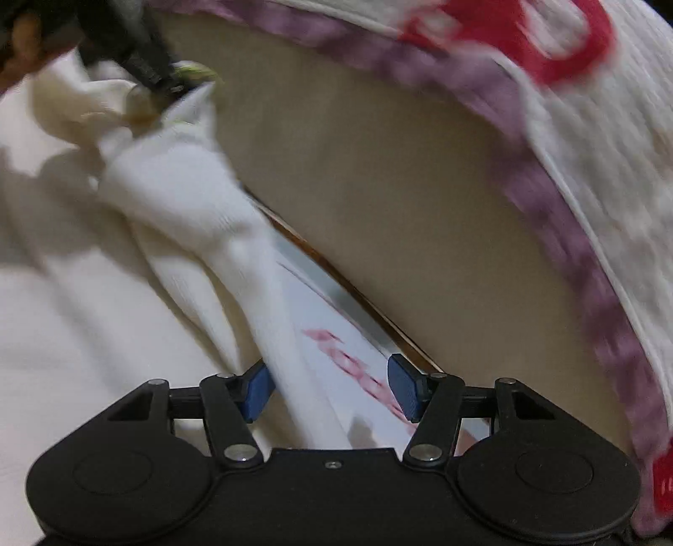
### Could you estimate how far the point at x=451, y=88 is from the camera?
21.3 cm

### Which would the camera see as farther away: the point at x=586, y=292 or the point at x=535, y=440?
The point at x=586, y=292

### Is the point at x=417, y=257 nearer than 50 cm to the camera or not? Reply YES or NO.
YES

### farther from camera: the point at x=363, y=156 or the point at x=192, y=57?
The point at x=192, y=57

